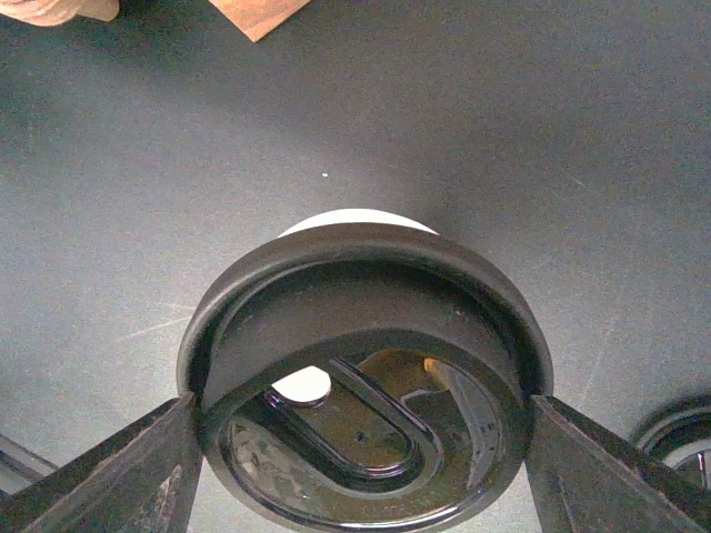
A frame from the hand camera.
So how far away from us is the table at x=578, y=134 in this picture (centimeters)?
22.2 cm.
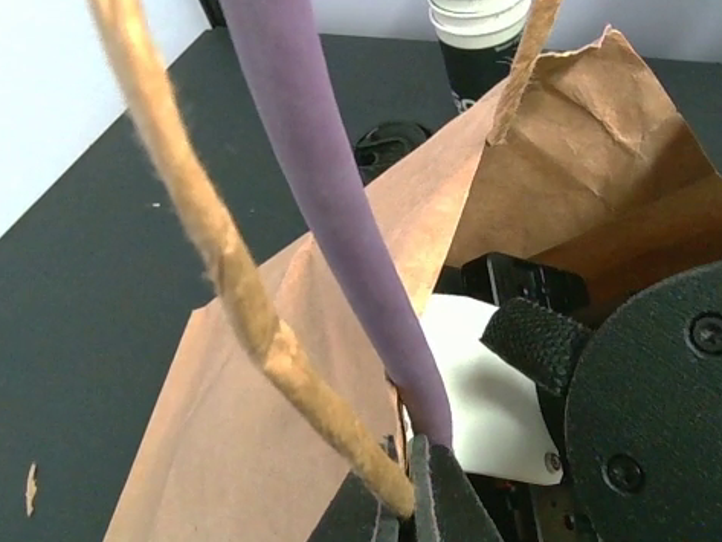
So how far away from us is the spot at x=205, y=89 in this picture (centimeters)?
74.0 cm.
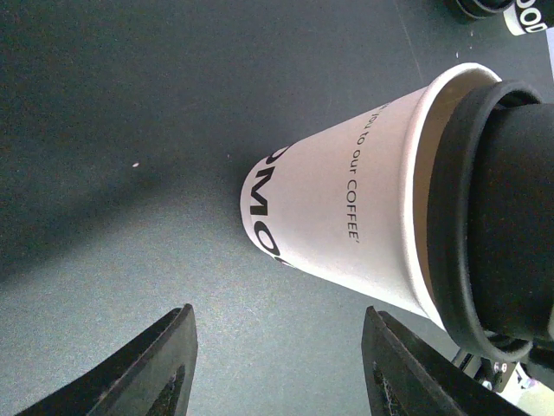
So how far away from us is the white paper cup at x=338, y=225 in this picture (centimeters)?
11.1 cm.
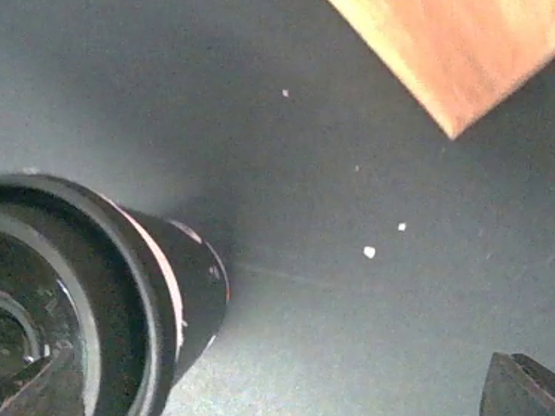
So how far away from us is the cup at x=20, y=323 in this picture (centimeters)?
14.6 cm.
